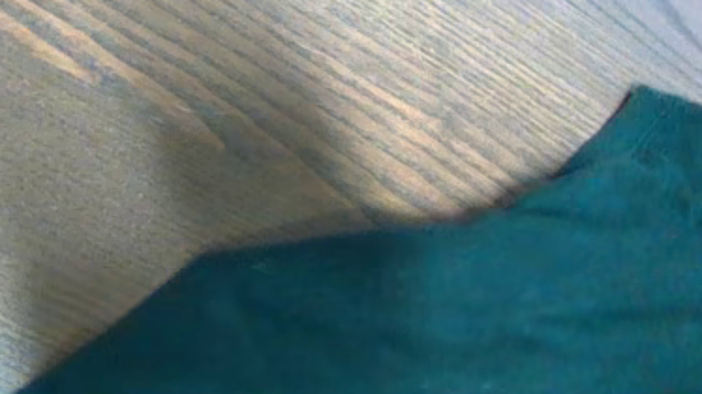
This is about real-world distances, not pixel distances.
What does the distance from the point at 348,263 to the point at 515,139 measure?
0.406 feet

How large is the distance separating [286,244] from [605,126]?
21.0 cm

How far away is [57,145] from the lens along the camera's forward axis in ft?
0.756

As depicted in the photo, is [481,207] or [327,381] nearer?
[327,381]

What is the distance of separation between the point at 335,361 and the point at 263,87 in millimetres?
126

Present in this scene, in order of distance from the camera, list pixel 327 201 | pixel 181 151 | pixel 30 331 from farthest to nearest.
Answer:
pixel 327 201 > pixel 181 151 > pixel 30 331

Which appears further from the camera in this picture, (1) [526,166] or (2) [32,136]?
(1) [526,166]

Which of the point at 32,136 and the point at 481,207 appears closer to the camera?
the point at 32,136

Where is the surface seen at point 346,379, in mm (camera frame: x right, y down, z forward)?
(-2, 76, 250)

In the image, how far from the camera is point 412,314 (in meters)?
0.273

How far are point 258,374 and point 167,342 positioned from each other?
0.038m

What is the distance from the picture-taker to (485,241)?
0.303 m

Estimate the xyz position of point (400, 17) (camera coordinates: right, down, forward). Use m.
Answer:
(0.024, -0.092, 0.329)

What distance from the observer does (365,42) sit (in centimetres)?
31.4

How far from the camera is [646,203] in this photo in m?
0.362

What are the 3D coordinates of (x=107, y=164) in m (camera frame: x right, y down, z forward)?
(-0.098, -0.013, 0.237)

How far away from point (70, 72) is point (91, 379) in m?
0.125

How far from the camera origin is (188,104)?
0.856 feet

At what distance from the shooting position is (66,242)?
22.0 centimetres

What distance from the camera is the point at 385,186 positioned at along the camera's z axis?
0.290 meters

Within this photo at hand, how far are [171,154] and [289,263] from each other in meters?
0.067

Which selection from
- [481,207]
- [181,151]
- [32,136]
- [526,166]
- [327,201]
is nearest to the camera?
[32,136]

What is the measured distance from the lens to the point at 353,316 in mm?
261
